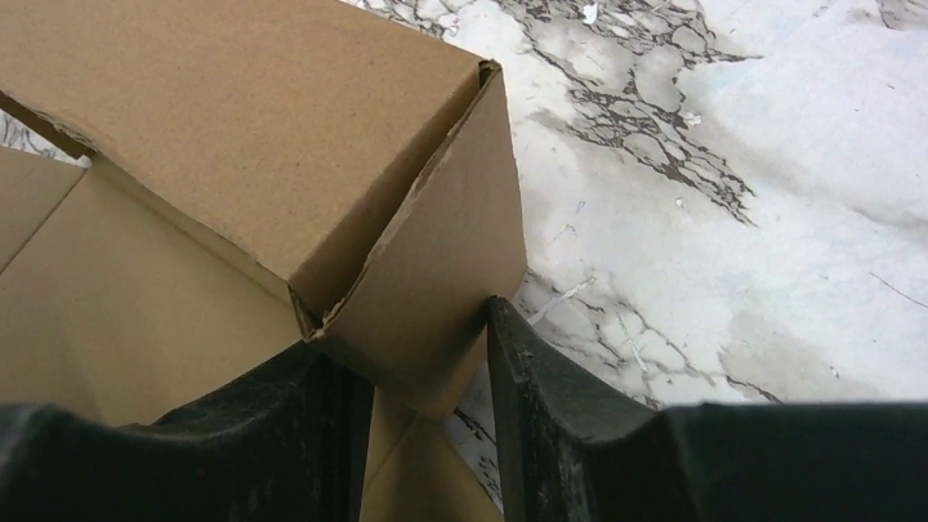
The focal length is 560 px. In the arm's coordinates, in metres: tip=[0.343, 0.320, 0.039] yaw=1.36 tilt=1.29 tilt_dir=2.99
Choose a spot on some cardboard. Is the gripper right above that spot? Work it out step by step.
Cardboard: pixel (271, 108)
Spot straight below the gripper: (431, 308)
Error right in the image ≈ -0.009 m
Error up in the image ≈ 0.013 m
Image right, in the arm's axes = (cos(yaw), sin(yaw)) = (cos(1.36), sin(1.36)) = (0.209, 0.978)
Image up, in the arm's axes = (-sin(yaw), cos(yaw)) = (-0.978, 0.209)
Move = error right · image right + error up · image up = -0.009 · (0.209, 0.978) + 0.013 · (-0.978, 0.209) = (-0.015, -0.006) m
New position = tip + move = (0.343, 0.320) + (-0.015, -0.006) = (0.328, 0.314) m
Length of the move = √((-0.015)² + (-0.006)²) = 0.016 m
Lined up (within 0.02 m)? 0.016 < 0.02, so yes
